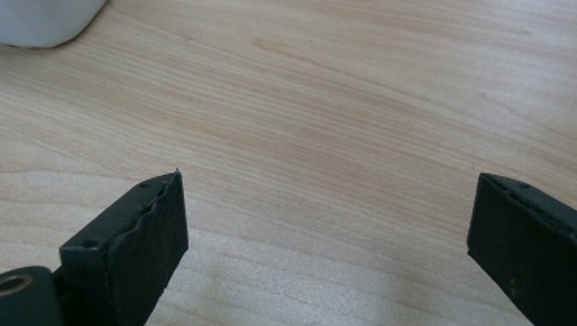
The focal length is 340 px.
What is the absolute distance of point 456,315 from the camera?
11.3 cm

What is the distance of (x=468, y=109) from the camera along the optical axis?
159mm

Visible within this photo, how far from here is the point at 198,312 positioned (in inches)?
4.46

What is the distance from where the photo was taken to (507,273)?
8.0 cm

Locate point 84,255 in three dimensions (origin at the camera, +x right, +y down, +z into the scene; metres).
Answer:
(-0.035, 0.016, 0.059)

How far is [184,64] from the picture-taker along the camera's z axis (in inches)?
6.80

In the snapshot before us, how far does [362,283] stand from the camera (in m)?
0.119

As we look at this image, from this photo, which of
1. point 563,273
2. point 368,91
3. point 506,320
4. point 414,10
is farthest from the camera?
point 414,10

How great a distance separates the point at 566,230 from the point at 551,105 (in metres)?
0.129

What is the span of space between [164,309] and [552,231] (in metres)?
0.112

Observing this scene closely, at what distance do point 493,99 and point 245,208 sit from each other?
0.429 ft

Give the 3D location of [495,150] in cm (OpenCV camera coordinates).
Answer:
(9.2, -0.6, 14.8)

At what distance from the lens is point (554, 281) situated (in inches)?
2.59

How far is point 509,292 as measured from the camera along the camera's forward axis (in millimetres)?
79

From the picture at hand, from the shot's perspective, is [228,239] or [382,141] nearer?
[228,239]

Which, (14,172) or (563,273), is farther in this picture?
(14,172)

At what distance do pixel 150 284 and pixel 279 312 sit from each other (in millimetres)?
53
